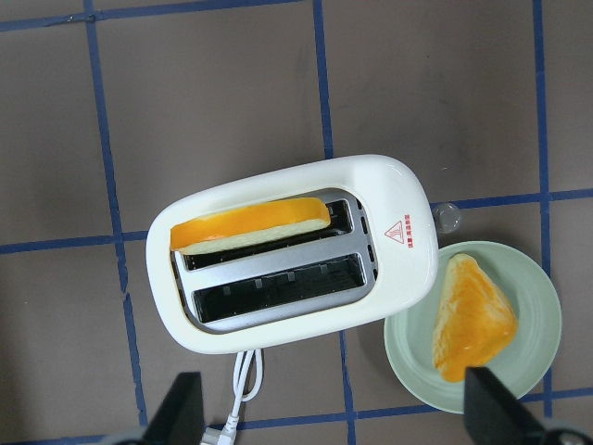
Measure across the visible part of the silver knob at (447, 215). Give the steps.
Physical span ≈ 2.4 cm
Opposite edges: (445, 203), (450, 233)
Apparent span = √((450 − 445)² + (233 − 203)²) = 30 px
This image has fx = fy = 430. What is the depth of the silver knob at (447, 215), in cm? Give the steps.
Depth = focal length × physical span / apparent span = 430 × 2.4 / 30 = 34.4 cm
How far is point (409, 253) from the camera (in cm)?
31.9
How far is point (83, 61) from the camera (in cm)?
45.8
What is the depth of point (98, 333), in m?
0.49
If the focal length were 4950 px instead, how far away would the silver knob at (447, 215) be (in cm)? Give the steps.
Depth = focal length × physical span / apparent span = 4950 × 2.4 / 30 = 396.0 cm
